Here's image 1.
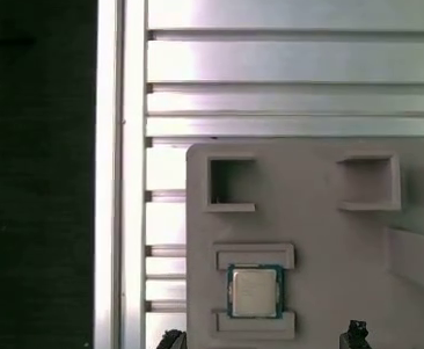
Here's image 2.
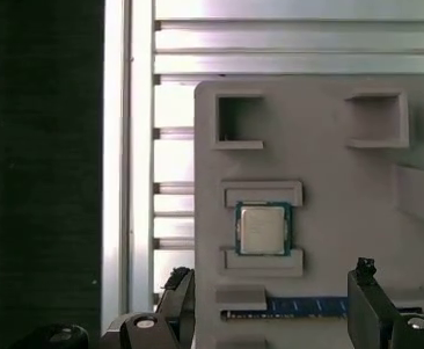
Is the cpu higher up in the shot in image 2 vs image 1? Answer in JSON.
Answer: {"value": "yes"}
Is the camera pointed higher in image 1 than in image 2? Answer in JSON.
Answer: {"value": "yes"}
